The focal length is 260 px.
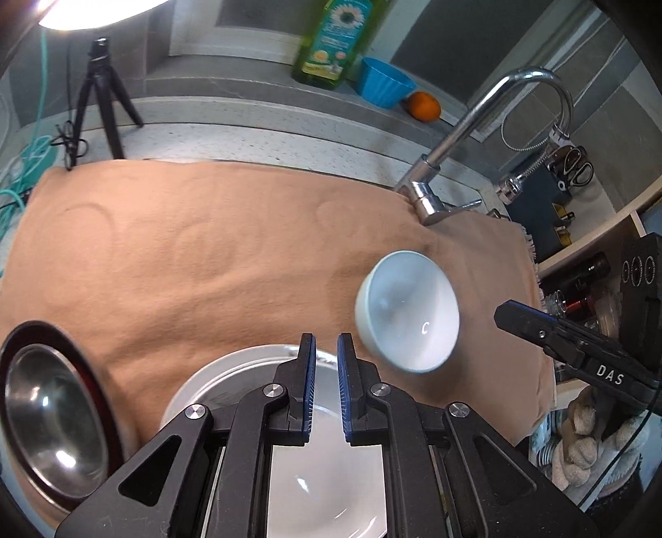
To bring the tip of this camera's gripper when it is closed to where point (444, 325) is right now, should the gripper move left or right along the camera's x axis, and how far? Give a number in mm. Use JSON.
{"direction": "right", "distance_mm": 117}

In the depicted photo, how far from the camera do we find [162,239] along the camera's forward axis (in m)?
0.209

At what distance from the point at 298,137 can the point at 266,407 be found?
42.4 cm

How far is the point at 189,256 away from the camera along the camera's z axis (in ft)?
0.704

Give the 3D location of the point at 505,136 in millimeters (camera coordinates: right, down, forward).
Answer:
(474, -365, 478)

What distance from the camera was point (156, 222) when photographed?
21.3cm

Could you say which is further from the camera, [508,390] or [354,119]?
[354,119]

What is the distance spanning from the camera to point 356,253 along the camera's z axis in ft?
0.930

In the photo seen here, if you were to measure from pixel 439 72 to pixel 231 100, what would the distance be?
0.470 metres

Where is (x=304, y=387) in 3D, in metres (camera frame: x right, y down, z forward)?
(-0.008, 0.039, 0.083)

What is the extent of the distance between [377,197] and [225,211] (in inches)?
7.95

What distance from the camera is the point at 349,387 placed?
82 mm

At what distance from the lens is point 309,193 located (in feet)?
0.978

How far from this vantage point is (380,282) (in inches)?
8.72

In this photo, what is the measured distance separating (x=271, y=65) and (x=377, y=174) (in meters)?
0.288

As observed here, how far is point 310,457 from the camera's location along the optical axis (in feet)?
0.565

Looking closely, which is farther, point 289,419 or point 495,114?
point 495,114

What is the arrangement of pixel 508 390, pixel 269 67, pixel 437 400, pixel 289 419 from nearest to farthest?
1. pixel 289 419
2. pixel 437 400
3. pixel 508 390
4. pixel 269 67

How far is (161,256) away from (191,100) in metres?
0.274

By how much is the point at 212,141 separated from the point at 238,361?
0.327 m

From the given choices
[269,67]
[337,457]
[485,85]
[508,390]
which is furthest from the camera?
[485,85]

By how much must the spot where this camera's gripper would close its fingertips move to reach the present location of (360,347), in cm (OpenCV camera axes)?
(3.3, 3.5, 10.7)

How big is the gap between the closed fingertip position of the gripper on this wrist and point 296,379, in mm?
45

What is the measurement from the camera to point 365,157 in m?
0.435

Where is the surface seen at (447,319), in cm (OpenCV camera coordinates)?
(12.0, 4.5, 23.1)

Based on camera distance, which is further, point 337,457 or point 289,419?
point 337,457

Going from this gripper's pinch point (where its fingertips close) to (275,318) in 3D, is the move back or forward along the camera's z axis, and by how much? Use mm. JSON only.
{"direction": "forward", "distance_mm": 91}
